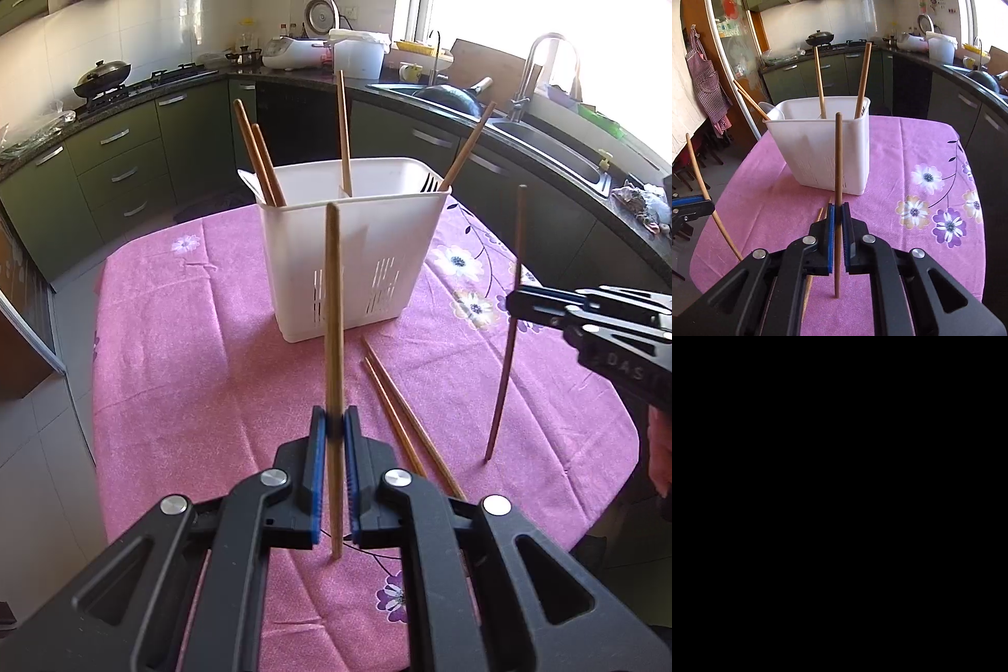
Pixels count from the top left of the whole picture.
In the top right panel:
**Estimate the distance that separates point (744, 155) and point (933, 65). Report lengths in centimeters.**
Close to 180.6 cm.

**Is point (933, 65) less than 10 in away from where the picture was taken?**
no

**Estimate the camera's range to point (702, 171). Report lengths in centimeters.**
I'd say 162.6 cm.

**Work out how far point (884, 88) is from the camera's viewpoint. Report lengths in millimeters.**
The camera is 1617 mm from point (884, 88).

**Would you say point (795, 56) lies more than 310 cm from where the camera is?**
no

